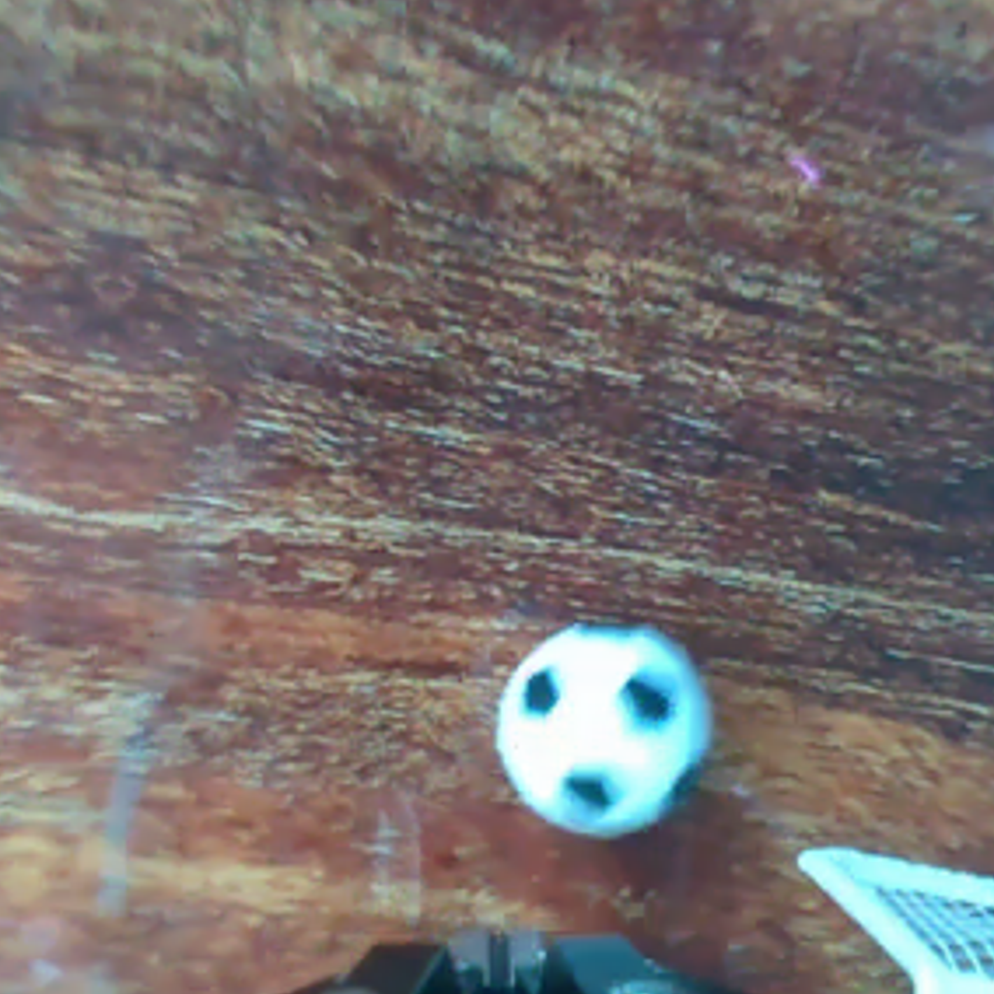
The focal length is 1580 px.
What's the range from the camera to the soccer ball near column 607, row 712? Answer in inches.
10.7 inches
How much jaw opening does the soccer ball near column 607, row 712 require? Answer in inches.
1.5 inches
